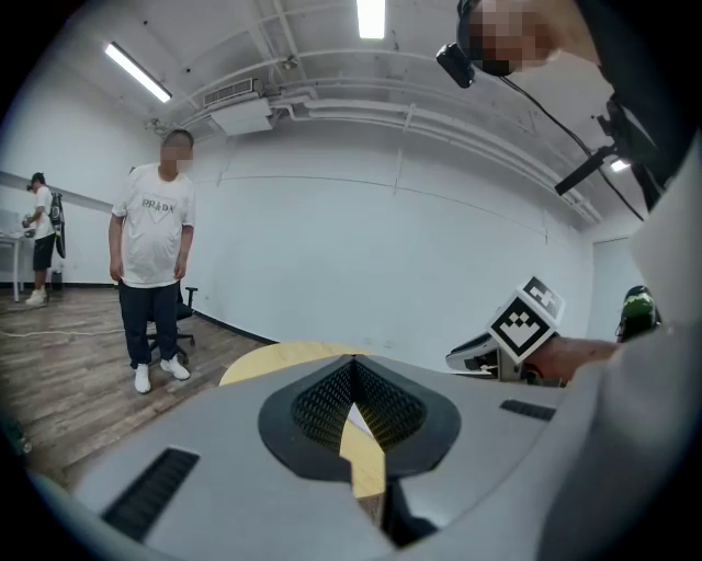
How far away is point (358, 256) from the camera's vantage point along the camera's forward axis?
5.833 feet

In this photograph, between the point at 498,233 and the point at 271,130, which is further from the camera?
the point at 271,130

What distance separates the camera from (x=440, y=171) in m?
1.73

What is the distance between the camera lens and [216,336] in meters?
1.62

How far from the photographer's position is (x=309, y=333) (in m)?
1.81

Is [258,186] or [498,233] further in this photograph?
[258,186]

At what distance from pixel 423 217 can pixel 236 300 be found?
2.51 meters

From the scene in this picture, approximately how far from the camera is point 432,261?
172.5 cm

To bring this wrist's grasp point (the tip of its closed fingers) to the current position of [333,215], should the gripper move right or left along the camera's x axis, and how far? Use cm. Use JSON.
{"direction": "left", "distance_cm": 21.2}

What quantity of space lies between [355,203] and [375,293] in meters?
1.04

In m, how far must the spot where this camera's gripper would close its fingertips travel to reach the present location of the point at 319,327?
1.80

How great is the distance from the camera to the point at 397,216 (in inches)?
69.12

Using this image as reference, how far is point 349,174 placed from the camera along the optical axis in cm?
180.2

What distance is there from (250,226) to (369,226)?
1.49m

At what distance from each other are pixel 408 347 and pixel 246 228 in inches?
97.04

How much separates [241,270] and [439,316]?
2439 millimetres

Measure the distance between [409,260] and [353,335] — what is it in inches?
40.78

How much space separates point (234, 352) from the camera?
4.817 ft

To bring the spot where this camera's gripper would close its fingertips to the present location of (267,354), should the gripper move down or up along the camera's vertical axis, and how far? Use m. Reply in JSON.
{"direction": "down", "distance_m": 0.203}

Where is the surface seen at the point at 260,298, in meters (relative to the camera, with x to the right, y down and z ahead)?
(-1.108, 0.257, 1.852)

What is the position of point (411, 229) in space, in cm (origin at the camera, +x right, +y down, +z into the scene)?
(66.5, -53.4, 174.3)

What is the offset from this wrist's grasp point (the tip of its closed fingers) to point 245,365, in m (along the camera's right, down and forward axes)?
(-0.312, 0.198, 0.282)

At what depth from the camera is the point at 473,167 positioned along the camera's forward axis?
169.6cm

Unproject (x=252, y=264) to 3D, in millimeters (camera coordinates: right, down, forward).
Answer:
(-1221, -159, 1863)
